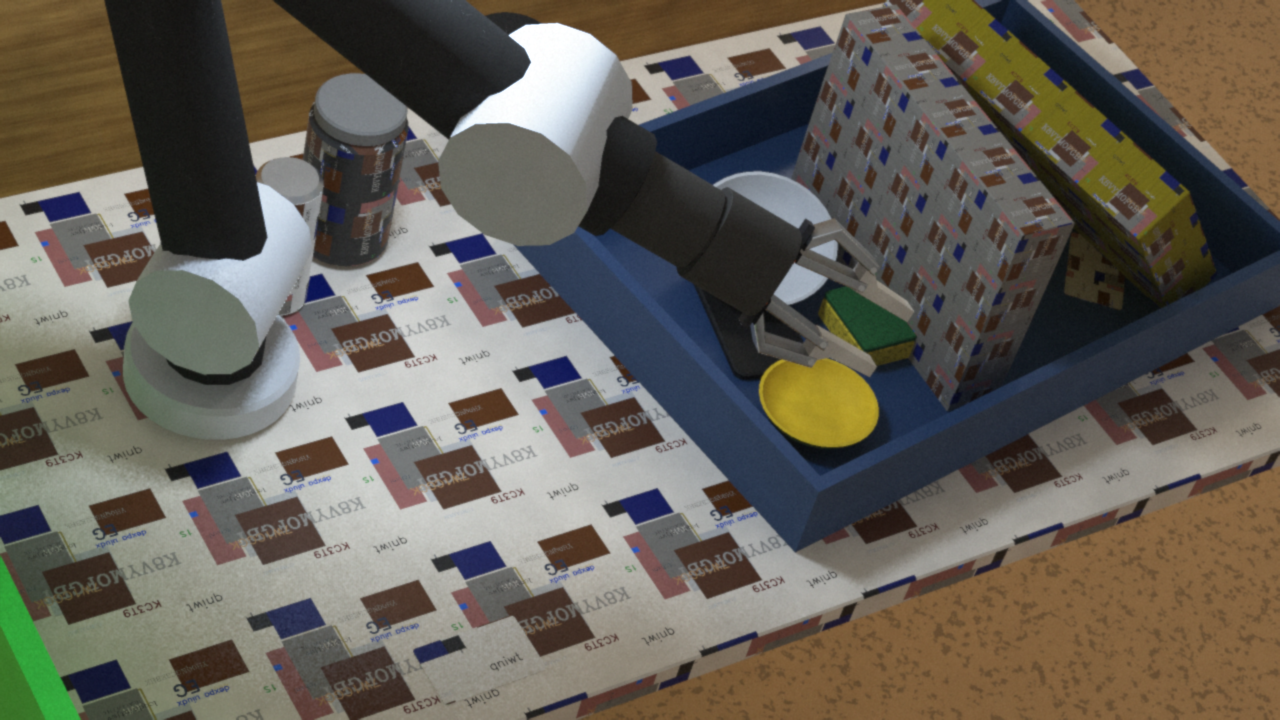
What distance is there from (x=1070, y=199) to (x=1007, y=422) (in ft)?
0.803

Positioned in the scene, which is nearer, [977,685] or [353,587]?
[353,587]

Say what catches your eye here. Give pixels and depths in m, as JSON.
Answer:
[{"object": "card", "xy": [1092, 275], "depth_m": 2.298}, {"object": "jar", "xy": [355, 166], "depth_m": 2.031}]

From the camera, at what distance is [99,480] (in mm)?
1914

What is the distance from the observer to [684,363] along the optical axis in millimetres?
2035

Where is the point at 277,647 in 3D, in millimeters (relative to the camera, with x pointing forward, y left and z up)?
(1842, 263, -209)

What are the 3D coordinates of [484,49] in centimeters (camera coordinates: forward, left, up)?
(166.1, 10.2, 20.3)

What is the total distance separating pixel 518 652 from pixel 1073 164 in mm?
654

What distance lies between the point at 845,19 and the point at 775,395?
1.071 ft

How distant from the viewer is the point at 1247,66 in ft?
12.738

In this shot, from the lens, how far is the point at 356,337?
206.8 centimetres

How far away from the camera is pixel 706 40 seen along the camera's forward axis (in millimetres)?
2648

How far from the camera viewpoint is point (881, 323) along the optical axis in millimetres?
2158

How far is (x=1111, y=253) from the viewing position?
7.455 feet

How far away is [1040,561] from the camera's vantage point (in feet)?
10.150

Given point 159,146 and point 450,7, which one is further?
point 159,146

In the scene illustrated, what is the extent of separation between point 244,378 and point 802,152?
0.571 meters

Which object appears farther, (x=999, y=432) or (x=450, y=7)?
(x=999, y=432)
